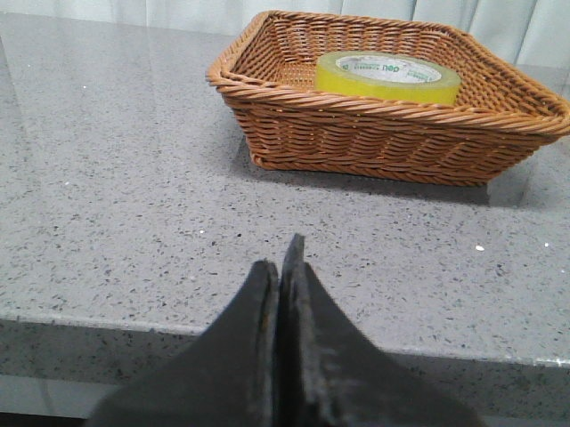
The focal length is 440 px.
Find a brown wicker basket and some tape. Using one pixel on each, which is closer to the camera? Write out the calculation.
Brown wicker basket: at (503, 116), depth ≈ 25.5 cm
Tape: at (343, 70), depth ≈ 32.1 cm
Compare the depths: 25.5 < 32.1
Answer: brown wicker basket
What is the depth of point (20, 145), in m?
0.315
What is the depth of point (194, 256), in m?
0.223
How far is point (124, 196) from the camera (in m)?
0.268
